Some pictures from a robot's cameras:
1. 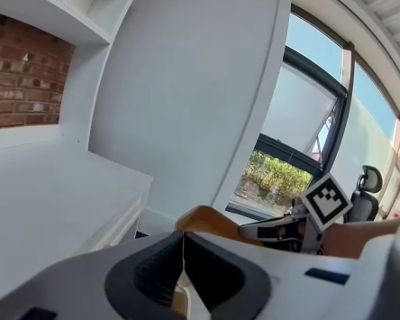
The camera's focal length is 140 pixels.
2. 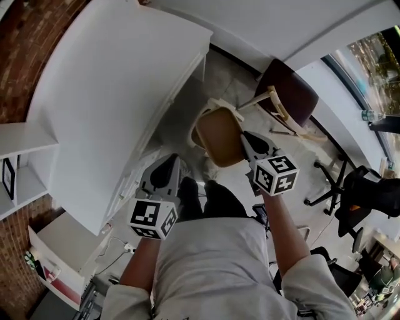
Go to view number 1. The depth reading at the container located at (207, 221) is 27.8 cm.
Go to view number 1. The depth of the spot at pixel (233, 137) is 84.1 cm.
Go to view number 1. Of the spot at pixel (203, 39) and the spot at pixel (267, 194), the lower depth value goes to the spot at pixel (203, 39).
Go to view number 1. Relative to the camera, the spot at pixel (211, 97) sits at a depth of 78.6 cm.
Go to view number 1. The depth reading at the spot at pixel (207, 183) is 89.9 cm.
